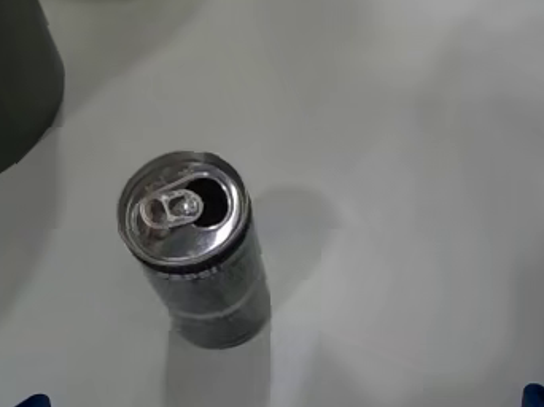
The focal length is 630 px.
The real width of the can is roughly 5 centimetres.
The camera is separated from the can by 24 centimetres.
